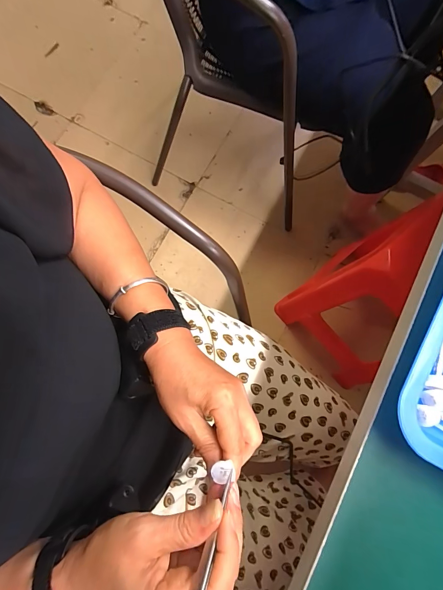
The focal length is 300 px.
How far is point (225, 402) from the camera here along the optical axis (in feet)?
0.779

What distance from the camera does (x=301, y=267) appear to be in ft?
3.622

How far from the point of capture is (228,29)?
2.347 ft

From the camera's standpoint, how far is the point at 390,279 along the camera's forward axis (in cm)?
58.3

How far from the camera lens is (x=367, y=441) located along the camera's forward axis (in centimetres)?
24.3

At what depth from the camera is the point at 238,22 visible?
675 mm

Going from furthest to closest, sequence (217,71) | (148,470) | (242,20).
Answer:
(217,71), (242,20), (148,470)

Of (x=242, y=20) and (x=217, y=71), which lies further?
(x=217, y=71)

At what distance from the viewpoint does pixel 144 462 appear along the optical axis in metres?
0.334

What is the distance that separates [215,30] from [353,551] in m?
0.966

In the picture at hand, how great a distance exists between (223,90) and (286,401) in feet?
2.390

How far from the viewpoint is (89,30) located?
4.722 feet

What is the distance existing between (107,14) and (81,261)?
1.632 m

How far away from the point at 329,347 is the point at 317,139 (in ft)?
2.006

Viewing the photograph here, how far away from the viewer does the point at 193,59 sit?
0.774 m

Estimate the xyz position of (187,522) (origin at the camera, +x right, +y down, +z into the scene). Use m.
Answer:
(-0.023, 0.156, 0.191)

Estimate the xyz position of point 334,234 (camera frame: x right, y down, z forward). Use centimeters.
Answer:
(39.7, -20.1, 112.9)

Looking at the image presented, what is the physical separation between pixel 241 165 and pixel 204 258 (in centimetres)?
46.0

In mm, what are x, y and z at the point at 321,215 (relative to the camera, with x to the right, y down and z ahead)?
(343, -263, 1114)

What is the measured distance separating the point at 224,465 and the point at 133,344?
0.131 meters

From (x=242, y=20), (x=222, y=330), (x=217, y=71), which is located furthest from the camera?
(x=217, y=71)

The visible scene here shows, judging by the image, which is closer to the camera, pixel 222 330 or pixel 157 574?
pixel 157 574
